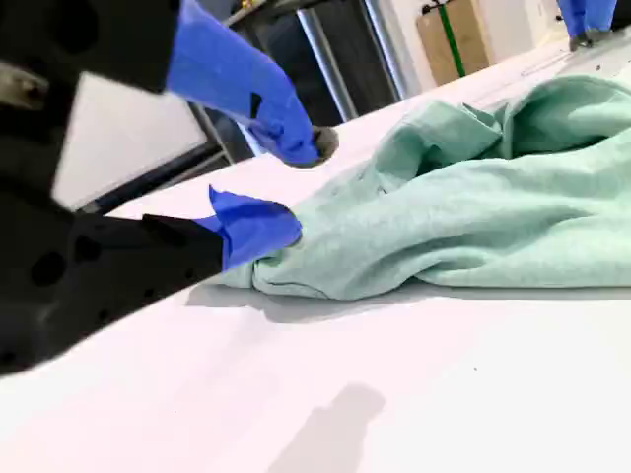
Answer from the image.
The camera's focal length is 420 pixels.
Prompt: Assess if pixel (278, 415) is at a larger distance from the camera than pixel (286, 41).
Response: no

Prompt: Assess if pixel (580, 385) is at a larger distance from the camera than pixel (453, 324).
Response: no

Prompt: Assess if pixel (534, 371) is at a larger distance from the camera than pixel (533, 213).
Response: no

Prompt: how far away is pixel (482, 325) from the camera in this shot
Response: 4.2 inches

Prompt: Checking: how far is pixel (453, 324) from pixel (534, 371)?
Response: 1.0 inches

